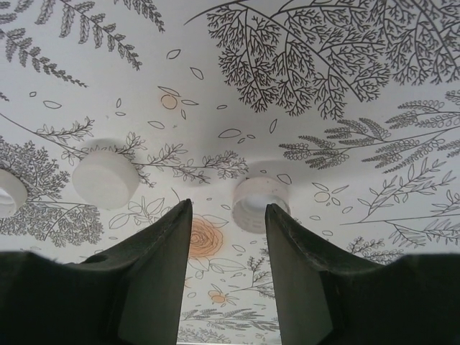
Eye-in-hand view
Q: From this camera angle, which side of the small white plastic cap seen at [104, 177] should you search to find the smooth-topped white cap seen at [13, 192]: left or right?
A: Left
Q: Assuming grippers parked at each side edge of the image and the closer one picks things up, will the left gripper pick up the smooth-topped white cap seen at [13, 192]?
A: Yes
Q: Which border of the frame, right or left, lies nearest the small white plastic cap seen at [104, 177]?
A: Left
